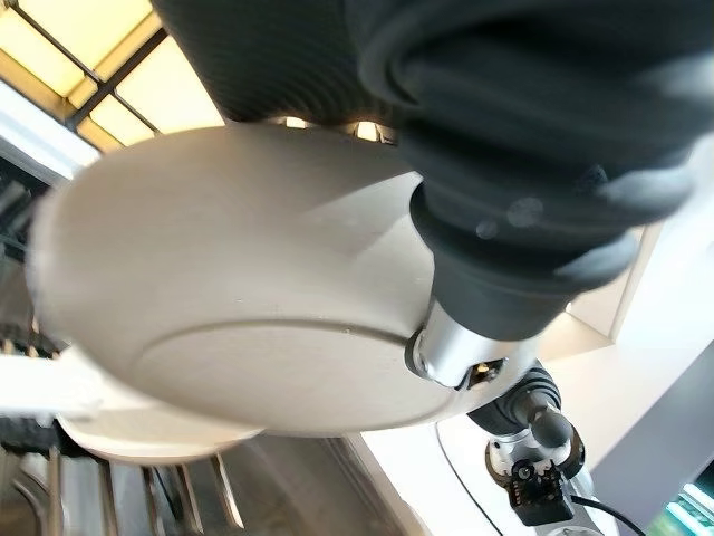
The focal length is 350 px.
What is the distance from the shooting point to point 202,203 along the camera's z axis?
0.089 meters

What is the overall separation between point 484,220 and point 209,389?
0.378ft

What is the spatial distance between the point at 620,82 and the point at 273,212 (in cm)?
7.2

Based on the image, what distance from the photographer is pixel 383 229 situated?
90 mm

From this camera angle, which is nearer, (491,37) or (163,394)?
(491,37)

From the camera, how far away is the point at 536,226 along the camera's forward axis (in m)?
0.058

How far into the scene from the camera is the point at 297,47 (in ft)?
0.218

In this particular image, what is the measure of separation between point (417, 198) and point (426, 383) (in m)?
0.078

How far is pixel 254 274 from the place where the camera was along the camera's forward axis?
94 millimetres

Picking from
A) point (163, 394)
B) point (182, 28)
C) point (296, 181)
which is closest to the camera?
point (182, 28)

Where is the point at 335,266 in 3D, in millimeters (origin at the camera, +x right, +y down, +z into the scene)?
(-8, -6, 94)

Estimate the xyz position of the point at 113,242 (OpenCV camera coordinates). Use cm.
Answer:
(-6.7, -1.2, 9.3)

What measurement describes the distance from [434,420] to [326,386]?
54 mm

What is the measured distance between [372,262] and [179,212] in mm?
51

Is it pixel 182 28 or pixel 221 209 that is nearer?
pixel 182 28

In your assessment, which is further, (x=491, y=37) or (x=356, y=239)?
(x=356, y=239)

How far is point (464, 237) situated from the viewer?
0.065 m

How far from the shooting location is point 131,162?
88 mm

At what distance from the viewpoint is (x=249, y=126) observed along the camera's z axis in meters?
0.086

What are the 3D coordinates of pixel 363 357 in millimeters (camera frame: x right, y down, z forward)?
(-1, 23, 116)

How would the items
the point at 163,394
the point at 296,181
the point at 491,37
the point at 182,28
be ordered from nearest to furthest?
the point at 491,37, the point at 182,28, the point at 296,181, the point at 163,394

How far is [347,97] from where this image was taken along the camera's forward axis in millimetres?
79

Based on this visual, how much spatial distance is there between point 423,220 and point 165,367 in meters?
0.101
